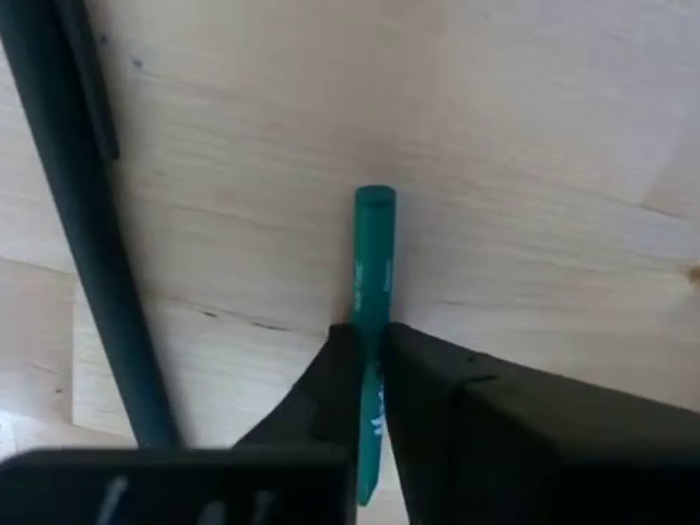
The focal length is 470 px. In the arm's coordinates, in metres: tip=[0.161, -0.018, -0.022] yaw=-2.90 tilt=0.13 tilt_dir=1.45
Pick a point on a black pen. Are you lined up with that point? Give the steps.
Black pen: pixel (82, 219)
Spot straight below the gripper: (375, 339)
Error right in the picture ≈ -0.058 m
Error up in the picture ≈ 0.033 m
Picture right, in the arm's axes = (cos(yaw), sin(yaw)) = (cos(-2.90), sin(-2.90)) = (-0.971, -0.239)
Picture up, in the arm's axes = (-sin(yaw), cos(yaw)) = (0.239, -0.971)
Move = error right * picture right + error up * picture up = -0.058 * (-0.971, -0.239) + 0.033 * (0.239, -0.971) = (0.064, -0.018) m
Goal = tip + move = (0.161, -0.018) + (0.064, -0.018) = (0.225, -0.036) m
Distance to move = sqrt(0.064^2 + (-0.018)^2) = 0.066 m
Lined up (within 0.02 m)? 0.066 >= 0.02, so no
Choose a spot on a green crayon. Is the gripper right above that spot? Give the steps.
Green crayon: pixel (372, 250)
Spot straight below the gripper: (375, 339)
Error right in the picture ≈ -0.002 m
Error up in the picture ≈ 0.026 m
Picture right, in the arm's axes = (cos(yaw), sin(yaw)) = (cos(-2.90), sin(-2.90)) = (-0.971, -0.239)
Picture up, in the arm's axes = (-sin(yaw), cos(yaw)) = (0.239, -0.971)
Move = error right * picture right + error up * picture up = -0.002 * (-0.971, -0.239) + 0.026 * (0.239, -0.971) = (0.008, -0.025) m
Goal = tip + move = (0.161, -0.018) + (0.008, -0.025) = (0.169, -0.043) m
Distance to move = sqrt(0.008^2 + (-0.025)^2) = 0.026 m
Lined up (within 0.02 m)? 0.026 >= 0.02, so no
